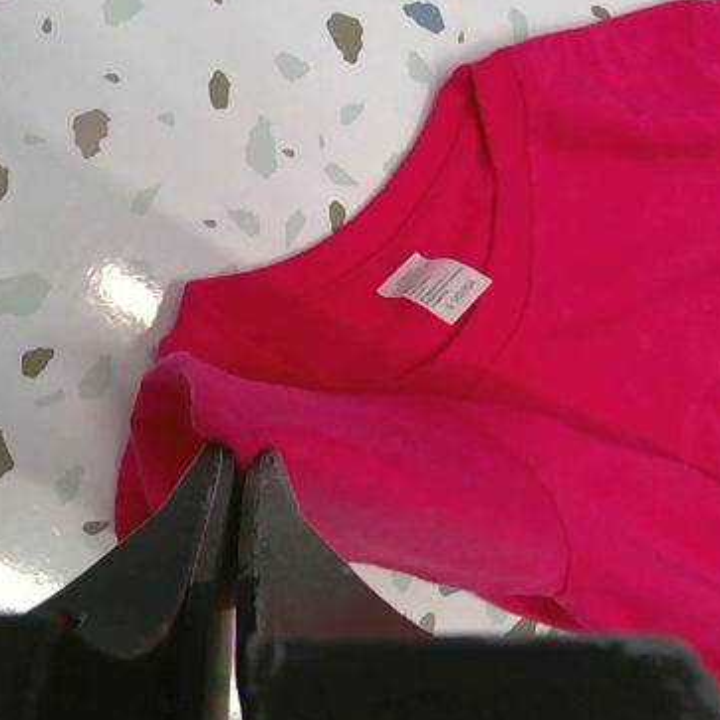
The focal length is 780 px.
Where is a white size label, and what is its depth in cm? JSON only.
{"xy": [445, 288], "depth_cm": 32.0}
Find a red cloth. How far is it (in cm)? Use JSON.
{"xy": [653, 439], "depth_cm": 37.7}
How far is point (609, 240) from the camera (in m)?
0.36
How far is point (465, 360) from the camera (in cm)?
33.0
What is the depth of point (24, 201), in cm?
25.9
